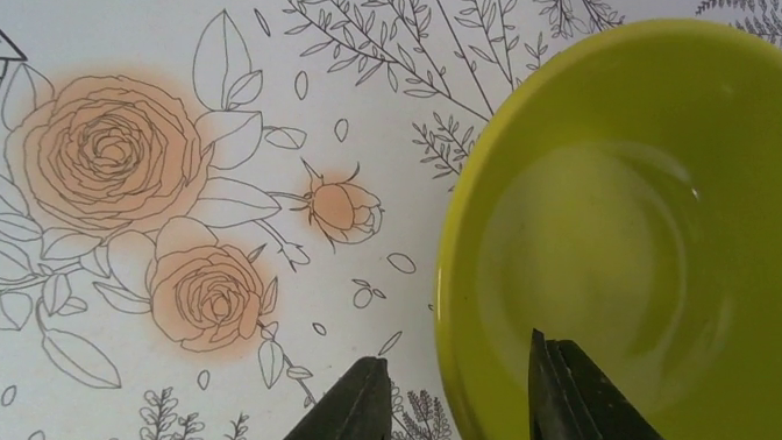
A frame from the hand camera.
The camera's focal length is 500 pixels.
Operator: if the hand moves 10cm straight ahead, does it still fall short of the yellow-green bowl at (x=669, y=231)
1: No 2: Yes
Robot: 1
Operator: Check: the yellow-green bowl lies to the left of the end effector?
1: Yes 2: No
Robot: 2
